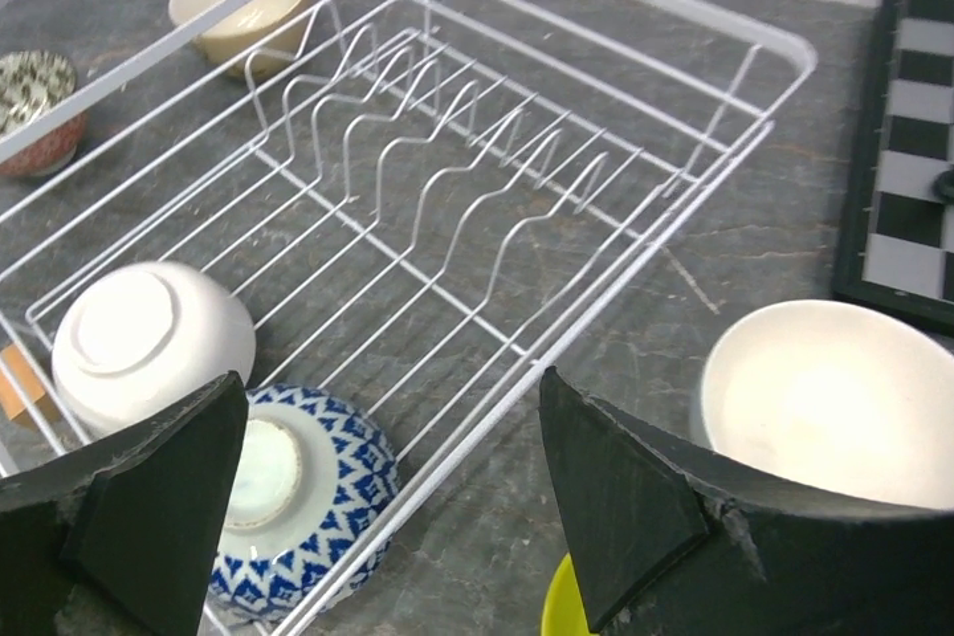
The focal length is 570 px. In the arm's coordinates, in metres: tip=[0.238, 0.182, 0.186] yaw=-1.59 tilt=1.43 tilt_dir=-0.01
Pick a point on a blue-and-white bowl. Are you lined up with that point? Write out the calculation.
Blue-and-white bowl: at (316, 484)
Going straight down, the gripper lands at: (433, 524)
Gap right in the picture ≈ -0.045 m
Gap up in the picture ≈ 0.003 m
Picture right, in the arm's axes = (cos(yaw), sin(yaw)) = (cos(-1.59), sin(-1.59)) = (-0.019, -1.000)
Picture up, in the arm's axes = (-sin(yaw), cos(yaw)) = (1.000, -0.019)
Move = gap right × picture right + gap up × picture up = -0.045 × (-0.019, -1.000) + 0.003 × (1.000, -0.019) = (0.004, 0.045) m
Target = tip + move = (0.238, 0.182) + (0.004, 0.045) = (0.242, 0.227) m
Length of the move = √(0.004² + 0.045²) = 0.045 m
Lined up (within 0.02 m)? 0.045 ≥ 0.02, so no
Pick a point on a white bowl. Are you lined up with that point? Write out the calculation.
White bowl: at (155, 331)
Going straight down, the gripper lands at: (433, 524)
Gap right in the picture ≈ -0.133 m
Gap up in the picture ≈ 0.081 m
Picture right, in the arm's axes = (cos(yaw), sin(yaw)) = (cos(-1.59), sin(-1.59)) = (-0.019, -1.000)
Picture up, in the arm's axes = (-sin(yaw), cos(yaw)) = (1.000, -0.019)
Move = gap right × picture right + gap up × picture up = -0.133 × (-0.019, -1.000) + 0.081 × (1.000, -0.019) = (0.084, 0.131) m
Target = tip + move = (0.238, 0.182) + (0.084, 0.131) = (0.322, 0.313) m
Length of the move = √(0.084² + 0.131²) = 0.156 m
Lined up (within 0.02 m)? 0.156 ≥ 0.02, so no
